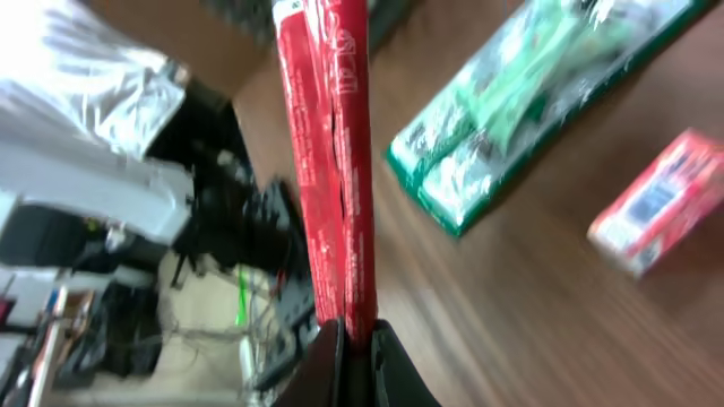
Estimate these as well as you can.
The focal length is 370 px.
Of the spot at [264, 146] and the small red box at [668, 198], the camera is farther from the spot at [264, 146].
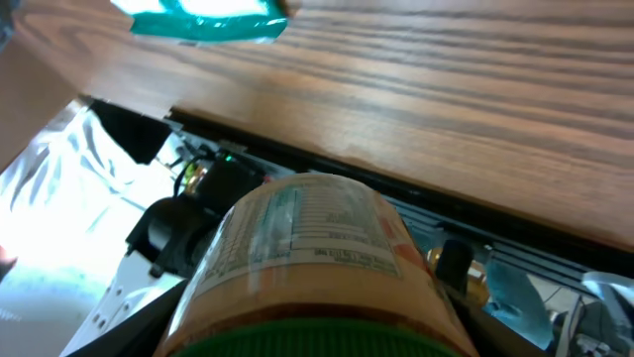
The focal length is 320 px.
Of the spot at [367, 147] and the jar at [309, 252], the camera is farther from the spot at [367, 147].
